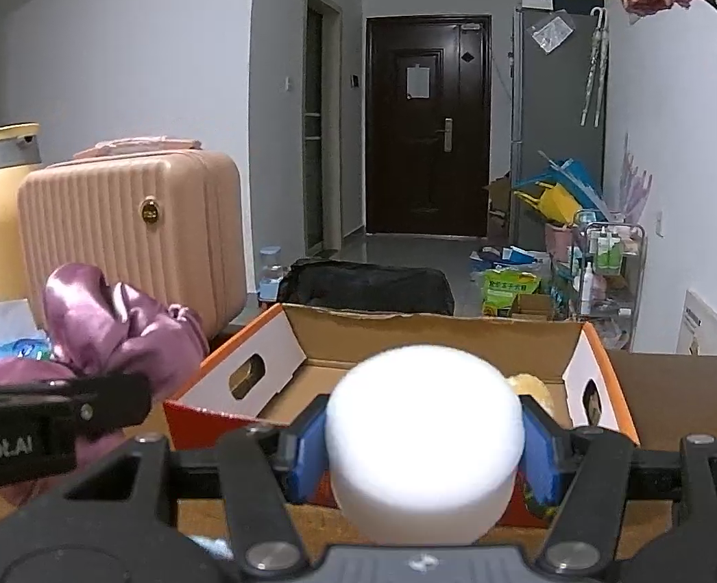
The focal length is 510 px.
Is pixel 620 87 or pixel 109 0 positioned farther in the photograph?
pixel 109 0

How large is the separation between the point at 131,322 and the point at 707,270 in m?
1.393

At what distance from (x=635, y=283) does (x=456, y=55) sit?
3258 mm

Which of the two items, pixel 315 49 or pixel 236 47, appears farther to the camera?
pixel 315 49

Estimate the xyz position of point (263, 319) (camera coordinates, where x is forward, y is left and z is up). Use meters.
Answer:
(0.503, 0.095, -0.028)

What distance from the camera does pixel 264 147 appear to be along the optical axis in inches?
115.47

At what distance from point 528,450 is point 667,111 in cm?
182.2

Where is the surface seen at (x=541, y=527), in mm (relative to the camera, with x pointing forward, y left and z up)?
(297, -117, -158)

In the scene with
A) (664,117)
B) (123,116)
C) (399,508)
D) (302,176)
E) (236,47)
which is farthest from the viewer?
(302,176)

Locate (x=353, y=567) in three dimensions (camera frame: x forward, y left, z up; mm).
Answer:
(55, 1, -33)

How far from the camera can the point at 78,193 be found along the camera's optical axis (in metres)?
0.534

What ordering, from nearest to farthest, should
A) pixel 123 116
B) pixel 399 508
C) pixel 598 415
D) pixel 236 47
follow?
pixel 399 508 < pixel 598 415 < pixel 236 47 < pixel 123 116

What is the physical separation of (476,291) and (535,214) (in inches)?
26.00

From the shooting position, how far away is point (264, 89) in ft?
9.202

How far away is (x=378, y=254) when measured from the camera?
4238 mm

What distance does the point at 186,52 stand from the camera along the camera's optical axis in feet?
8.649

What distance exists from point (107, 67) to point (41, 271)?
2896 millimetres

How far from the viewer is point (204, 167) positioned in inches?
21.38

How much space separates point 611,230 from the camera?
175.8cm

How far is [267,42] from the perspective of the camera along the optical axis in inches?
107.74

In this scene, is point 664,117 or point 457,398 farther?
point 664,117

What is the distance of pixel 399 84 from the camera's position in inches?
176.00

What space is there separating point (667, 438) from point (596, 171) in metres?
2.662
